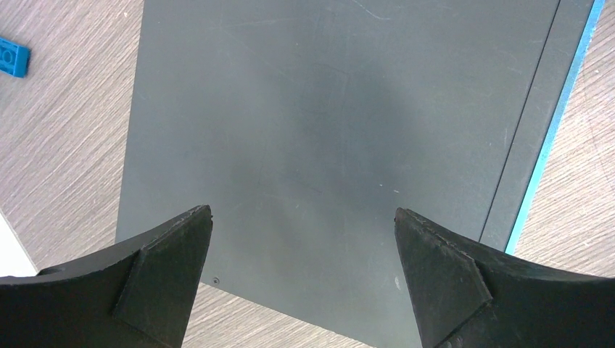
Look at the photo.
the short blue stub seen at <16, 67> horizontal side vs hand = Left.
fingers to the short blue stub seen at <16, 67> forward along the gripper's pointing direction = 8 in.
